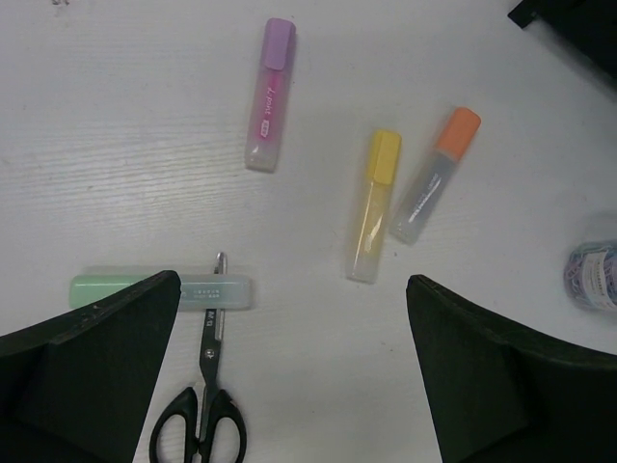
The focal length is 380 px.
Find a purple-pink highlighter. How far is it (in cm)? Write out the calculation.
Location: (269, 95)
Edges: (258, 170), (283, 19)
Apparent size = √((283 - 258)² + (170 - 19)²) = 153 px
True size ≈ 11.6 cm
Distance = focal length × true size / apparent size = 380 × 11.6 / 153 = 28.8 cm
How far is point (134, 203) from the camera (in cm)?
26.9
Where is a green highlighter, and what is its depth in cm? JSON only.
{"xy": [216, 290], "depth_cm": 25.6}
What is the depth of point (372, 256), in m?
0.28
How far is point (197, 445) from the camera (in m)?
0.25
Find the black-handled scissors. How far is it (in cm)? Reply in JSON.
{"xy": [202, 424], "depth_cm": 25.6}
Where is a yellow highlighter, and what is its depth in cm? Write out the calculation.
Location: (371, 204)
Edges: (359, 281), (389, 130)
Apparent size = √((389 - 359)² + (281 - 130)²) = 154 px
True size ≈ 11.7 cm
Distance = focal length × true size / apparent size = 380 × 11.7 / 154 = 28.9 cm
